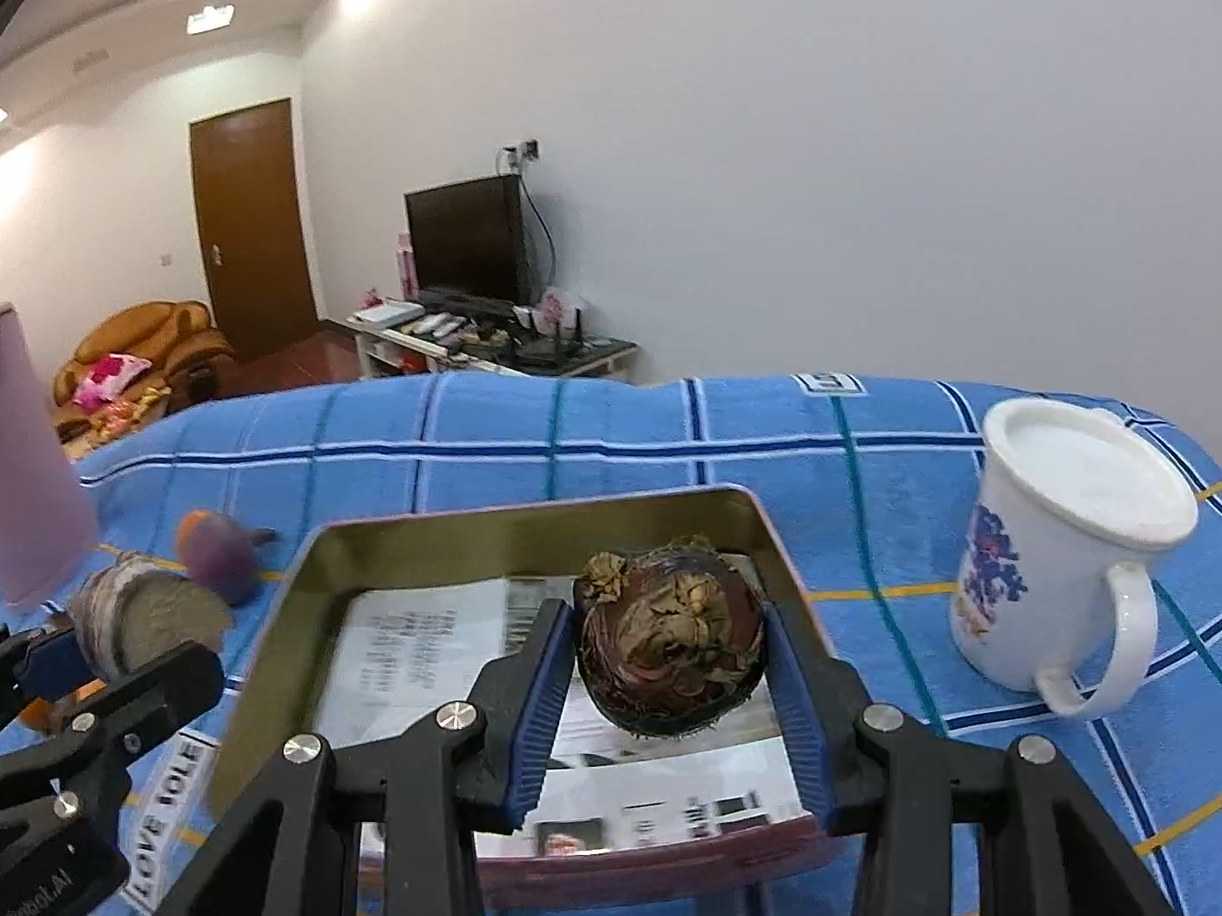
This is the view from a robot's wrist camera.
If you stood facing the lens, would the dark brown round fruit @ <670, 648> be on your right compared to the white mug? yes
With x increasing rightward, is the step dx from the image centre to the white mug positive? yes
